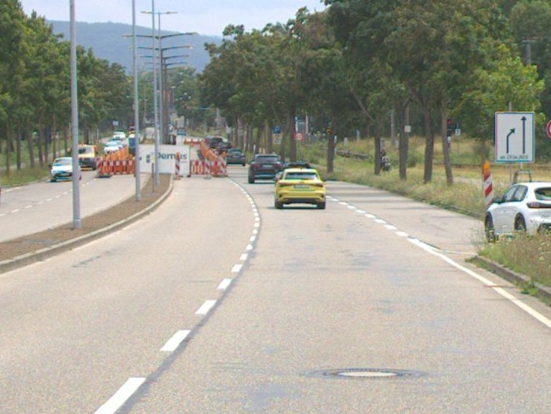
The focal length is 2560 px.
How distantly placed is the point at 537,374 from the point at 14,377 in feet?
13.0

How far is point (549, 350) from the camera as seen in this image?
73.6 feet

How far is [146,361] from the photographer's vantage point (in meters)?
20.9

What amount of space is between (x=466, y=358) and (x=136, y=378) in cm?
339

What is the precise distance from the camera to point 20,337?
24011 mm

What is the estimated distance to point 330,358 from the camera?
2116cm

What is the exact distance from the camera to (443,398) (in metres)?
17.7

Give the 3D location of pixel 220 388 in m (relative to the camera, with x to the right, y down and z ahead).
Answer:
(-0.39, 1.29, 18.39)

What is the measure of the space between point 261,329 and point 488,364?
4.66m

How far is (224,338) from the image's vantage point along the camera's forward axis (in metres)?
23.9

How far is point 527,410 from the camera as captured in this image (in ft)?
54.9

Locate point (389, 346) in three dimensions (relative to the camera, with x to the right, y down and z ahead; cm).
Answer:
(102, 124, 2289)

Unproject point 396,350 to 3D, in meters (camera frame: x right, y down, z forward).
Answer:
(1.05, 1.24, 22.26)

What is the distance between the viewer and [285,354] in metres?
21.8

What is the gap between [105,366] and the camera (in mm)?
19959
